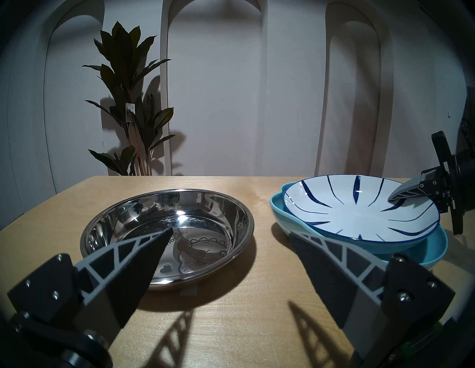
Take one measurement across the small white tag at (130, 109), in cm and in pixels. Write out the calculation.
Actual size ~ 12.8 cm
Opposite edges: (130, 103), (130, 122)
Size in the image = 122 - 103 = 19 px
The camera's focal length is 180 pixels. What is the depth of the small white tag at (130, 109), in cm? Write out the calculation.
Depth = focal length * actual size / size in the image = 180 * 12.8 / 19 = 121.3 cm
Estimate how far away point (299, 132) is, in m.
1.482
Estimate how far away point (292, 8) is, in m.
1.171
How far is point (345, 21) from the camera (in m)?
1.384
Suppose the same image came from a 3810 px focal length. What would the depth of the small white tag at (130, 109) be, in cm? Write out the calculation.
Depth = focal length * actual size / size in the image = 3810 * 12.8 / 19 = 2566.7 cm
